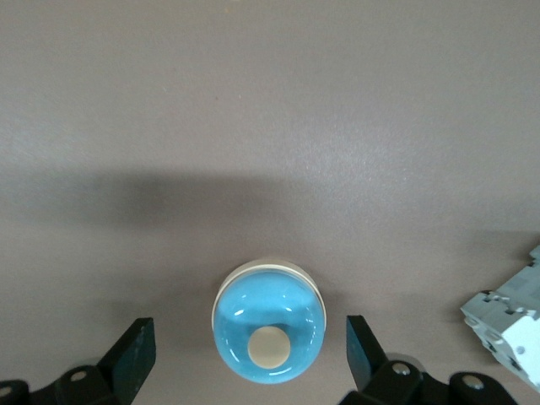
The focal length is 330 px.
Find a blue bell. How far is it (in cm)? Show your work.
Location: (268, 334)
Edges: (268, 261), (268, 383)
Size in the image = 383 − 261 = 122 px
Real size ≈ 6.0 cm
Distance = focal length × real size / size in the image = 330 × 6.0 / 122 = 16.2 cm
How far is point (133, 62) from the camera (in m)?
0.179
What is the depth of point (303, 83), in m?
0.181
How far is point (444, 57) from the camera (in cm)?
18.2
